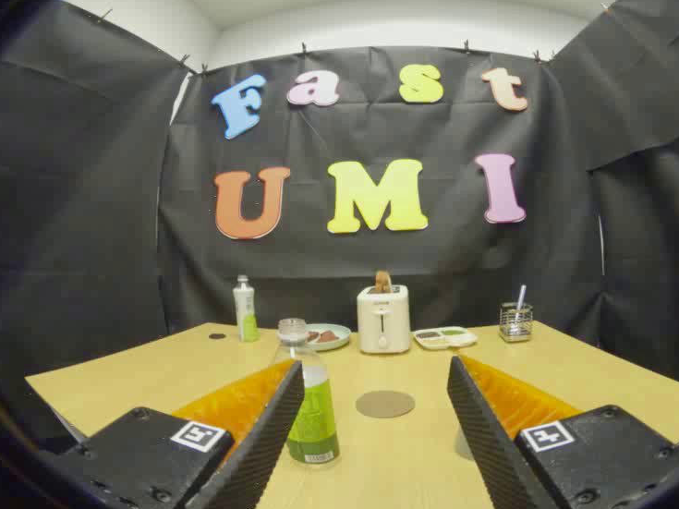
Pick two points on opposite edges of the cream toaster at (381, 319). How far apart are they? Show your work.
Actual size ~ 12.3 cm
Edges: (357, 319), (409, 319)
Size in the image = 409 - 357 = 52 px
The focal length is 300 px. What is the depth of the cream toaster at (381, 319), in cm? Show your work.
Distance = focal length * actual size / size in the image = 300 * 12.3 / 52 = 71.0 cm
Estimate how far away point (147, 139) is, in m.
0.894
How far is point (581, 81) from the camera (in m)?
0.850
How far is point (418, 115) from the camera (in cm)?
104.7
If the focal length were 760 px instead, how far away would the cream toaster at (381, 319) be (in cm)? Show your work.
Distance = focal length * actual size / size in the image = 760 * 12.3 / 52 = 179.8 cm
